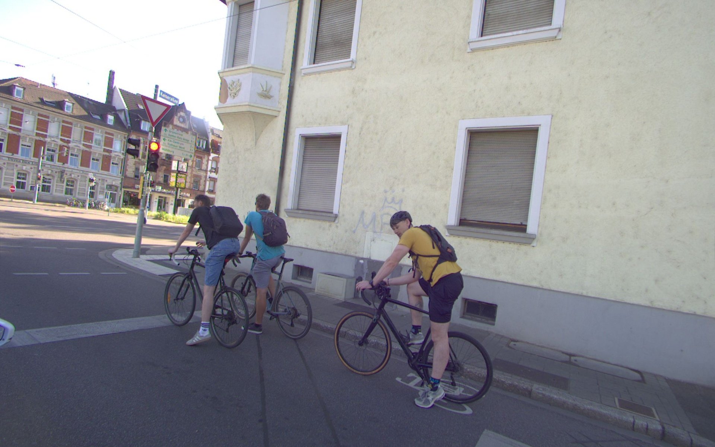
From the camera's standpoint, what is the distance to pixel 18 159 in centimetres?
4428

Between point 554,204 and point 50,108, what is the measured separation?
6052cm

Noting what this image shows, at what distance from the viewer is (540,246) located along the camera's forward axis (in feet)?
19.8

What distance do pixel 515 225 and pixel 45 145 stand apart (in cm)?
5928

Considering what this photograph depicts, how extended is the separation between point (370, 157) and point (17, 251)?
343 inches

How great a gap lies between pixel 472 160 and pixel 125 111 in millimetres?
63192

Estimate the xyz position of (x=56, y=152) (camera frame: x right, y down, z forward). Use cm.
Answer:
(-3920, -1011, 4759)

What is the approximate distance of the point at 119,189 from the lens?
5427cm

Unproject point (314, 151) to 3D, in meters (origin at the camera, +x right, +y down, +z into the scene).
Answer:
(-1.08, -1.89, 8.79)

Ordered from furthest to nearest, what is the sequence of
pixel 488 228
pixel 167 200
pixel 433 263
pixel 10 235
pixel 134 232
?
pixel 167 200, pixel 134 232, pixel 10 235, pixel 488 228, pixel 433 263

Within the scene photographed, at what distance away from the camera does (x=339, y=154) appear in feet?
26.8

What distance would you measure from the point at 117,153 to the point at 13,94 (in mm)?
12342

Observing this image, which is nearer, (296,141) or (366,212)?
(366,212)

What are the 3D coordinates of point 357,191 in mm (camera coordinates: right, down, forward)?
(-30, -872, 7929)

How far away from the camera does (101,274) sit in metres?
7.59

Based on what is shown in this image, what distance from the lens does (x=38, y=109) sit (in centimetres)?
4511

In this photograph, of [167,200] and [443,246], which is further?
[167,200]

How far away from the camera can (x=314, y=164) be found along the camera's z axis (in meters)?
8.76

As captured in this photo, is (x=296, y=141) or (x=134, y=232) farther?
(x=134, y=232)

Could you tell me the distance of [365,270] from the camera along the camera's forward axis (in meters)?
7.65

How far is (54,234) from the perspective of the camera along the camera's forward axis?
43.0 feet

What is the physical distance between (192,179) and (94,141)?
15.3 metres

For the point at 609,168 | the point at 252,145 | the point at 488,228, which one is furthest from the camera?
the point at 252,145
